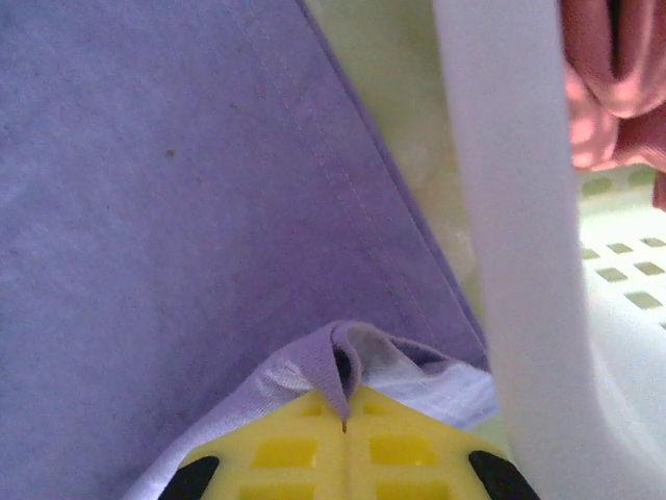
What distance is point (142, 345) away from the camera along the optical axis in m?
0.171

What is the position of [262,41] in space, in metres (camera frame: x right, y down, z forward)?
(-0.026, -0.076, 0.145)

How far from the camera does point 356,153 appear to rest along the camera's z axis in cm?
15.2

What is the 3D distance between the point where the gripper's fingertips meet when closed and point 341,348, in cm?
1.4

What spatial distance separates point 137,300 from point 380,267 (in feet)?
0.331

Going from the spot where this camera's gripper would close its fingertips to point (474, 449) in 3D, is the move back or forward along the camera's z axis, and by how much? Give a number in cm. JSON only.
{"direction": "back", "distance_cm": 2.9}

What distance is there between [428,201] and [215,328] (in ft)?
0.328

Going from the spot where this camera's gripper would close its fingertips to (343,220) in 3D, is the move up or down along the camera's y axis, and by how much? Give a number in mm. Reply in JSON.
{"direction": "up", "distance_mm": 48}

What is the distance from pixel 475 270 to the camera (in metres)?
0.158

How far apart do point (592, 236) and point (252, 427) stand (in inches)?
5.56

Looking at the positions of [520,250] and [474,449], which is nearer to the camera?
[474,449]

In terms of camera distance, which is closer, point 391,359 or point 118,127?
point 391,359

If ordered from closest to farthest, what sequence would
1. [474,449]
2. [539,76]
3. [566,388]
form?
[474,449] < [539,76] < [566,388]

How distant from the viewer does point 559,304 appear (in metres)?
0.139

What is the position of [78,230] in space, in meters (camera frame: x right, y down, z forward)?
(-0.104, -0.008, 0.163)

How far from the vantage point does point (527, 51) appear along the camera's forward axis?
12.4cm

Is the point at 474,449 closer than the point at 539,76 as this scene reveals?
Yes

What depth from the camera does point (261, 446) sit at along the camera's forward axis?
7.0 centimetres

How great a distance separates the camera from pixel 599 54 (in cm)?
12.0

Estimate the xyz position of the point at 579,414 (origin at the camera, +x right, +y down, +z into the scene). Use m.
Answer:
(0.090, 0.061, 0.149)

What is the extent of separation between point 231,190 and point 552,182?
11.3cm

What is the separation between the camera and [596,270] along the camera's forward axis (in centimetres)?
15.4

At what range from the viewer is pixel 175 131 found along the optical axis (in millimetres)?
153

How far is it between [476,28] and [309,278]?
0.104 metres

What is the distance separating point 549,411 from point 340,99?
0.139 meters

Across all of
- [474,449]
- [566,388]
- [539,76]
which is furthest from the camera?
[566,388]

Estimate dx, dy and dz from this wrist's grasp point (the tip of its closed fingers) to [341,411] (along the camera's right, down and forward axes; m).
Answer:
(-0.001, -0.006, -0.015)
